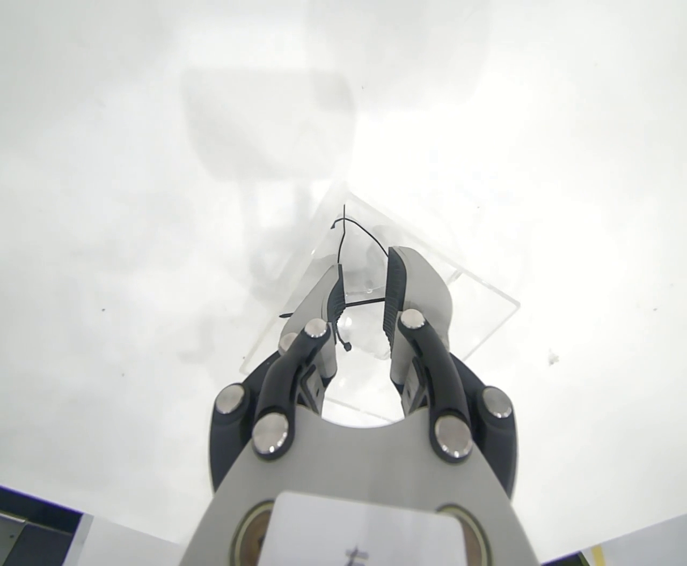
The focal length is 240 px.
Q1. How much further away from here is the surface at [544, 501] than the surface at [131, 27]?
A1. approximately 0.19 metres

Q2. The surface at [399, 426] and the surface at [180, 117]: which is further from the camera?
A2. the surface at [180, 117]

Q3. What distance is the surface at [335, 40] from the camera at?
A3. approximately 0.10 metres

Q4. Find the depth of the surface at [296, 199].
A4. approximately 0.12 metres

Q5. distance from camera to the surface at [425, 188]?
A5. approximately 0.13 metres

